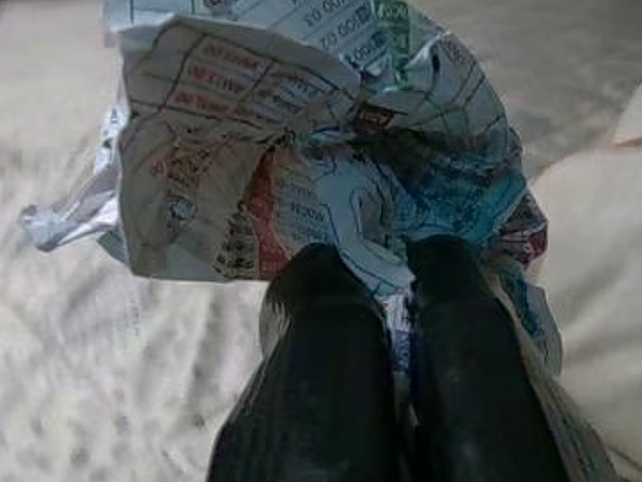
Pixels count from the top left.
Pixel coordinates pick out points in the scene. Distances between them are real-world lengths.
The point at (98, 348) and the point at (325, 222): distance? Reply in plain English. Answer: Going straight from the point at (98, 348) to the point at (325, 222) covers 30.2 cm.
What's the length of the vector from the point at (174, 328) to the point at (190, 328)? Reply in plain English. Answer: The distance separating the point at (174, 328) and the point at (190, 328) is roughly 0.9 cm.
Estimate depth: the point at (98, 348). Reply in plain English. Answer: Seen from the camera, the point at (98, 348) lies at a depth of 37.7 cm.
Tell me if the point at (479, 82) is farther away than the point at (174, 328). Yes or no? Answer: no
how far apart the point at (146, 15) and the point at (479, 82)
Reply in plain English. Answer: The direct distance between the point at (146, 15) and the point at (479, 82) works out to 4.8 cm.
How far off is the point at (325, 222) from whoever took this picture? Reply in plain English. Answer: The z-distance from the camera to the point at (325, 222) is 10.5 cm.
Of the point at (614, 351) and the point at (146, 15), which lies nearer to the camera? Reply in plain English. Answer: Depth-wise, of the point at (614, 351) and the point at (146, 15), the nearer is the point at (146, 15).
What's the distance to the point at (190, 328) from the camera position? Reply in plain English. Answer: Seen from the camera, the point at (190, 328) lies at a depth of 38.7 cm.
